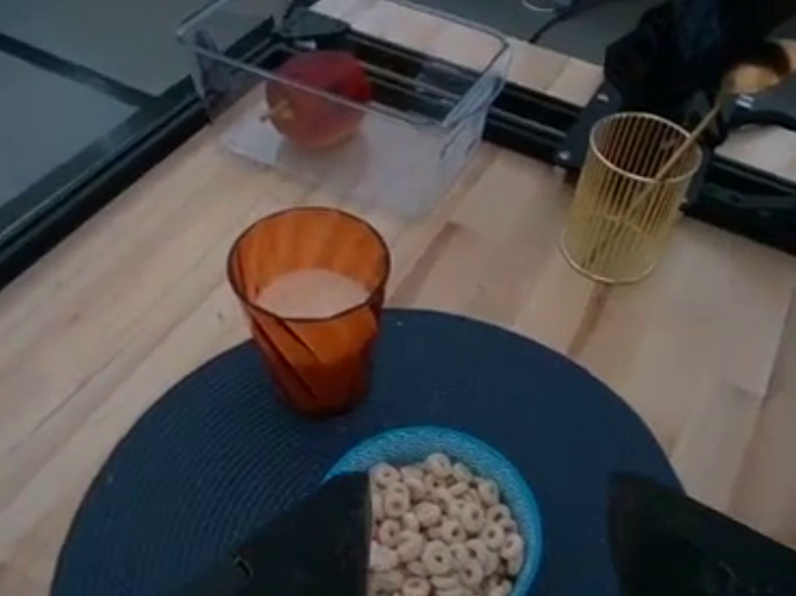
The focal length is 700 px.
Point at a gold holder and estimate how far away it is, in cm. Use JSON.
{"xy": [627, 205], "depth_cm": 51.0}
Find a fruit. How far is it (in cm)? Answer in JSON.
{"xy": [315, 121], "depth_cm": 54.0}
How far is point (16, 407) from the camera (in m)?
0.45
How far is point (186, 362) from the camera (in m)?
0.48
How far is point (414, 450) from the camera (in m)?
0.40
